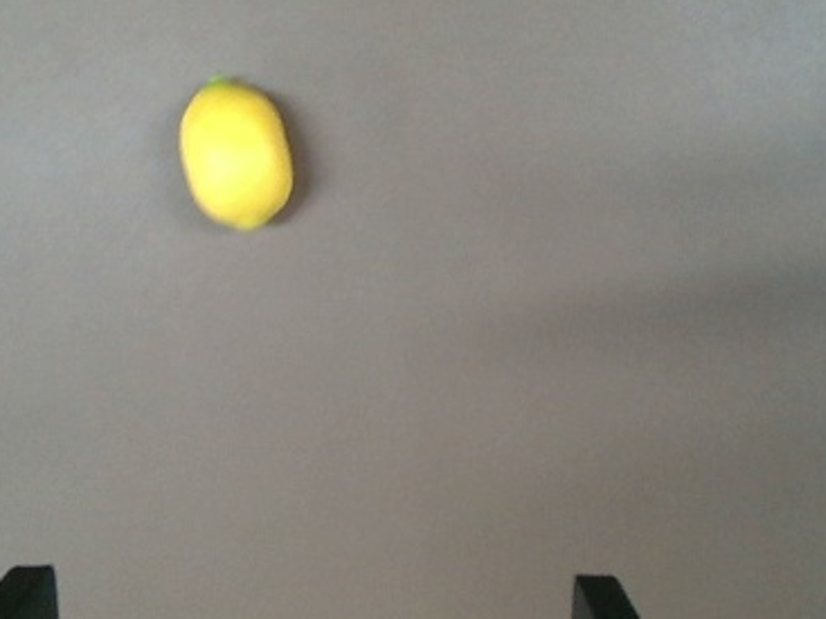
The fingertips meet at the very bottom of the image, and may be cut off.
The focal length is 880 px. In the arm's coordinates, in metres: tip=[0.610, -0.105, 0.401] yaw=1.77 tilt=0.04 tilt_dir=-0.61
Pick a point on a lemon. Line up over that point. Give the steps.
Lemon: at (237, 163)
Going straight down, the gripper lands at: (375, 309)
Gap right in the image ~ -0.076 m
Gap up in the image ~ 0.094 m
Image right, in the arm's axes = (cos(yaw), sin(yaw)) = (cos(1.77), sin(1.77)) = (-0.198, 0.980)
Image up, in the arm's axes = (-sin(yaw), cos(yaw)) = (-0.980, -0.198)
Move = gap right * image right + gap up * image up = -0.076 * (-0.198, 0.980) + 0.094 * (-0.980, -0.198) = (-0.077, -0.093) m
Target = tip + move = (0.610, -0.105) + (-0.077, -0.093) = (0.533, -0.198) m
Distance to move = sqrt((-0.077)**2 + (-0.093)**2) = 0.121 m
Lined up already (within 0.02 m)? 0.121 >= 0.02, so no
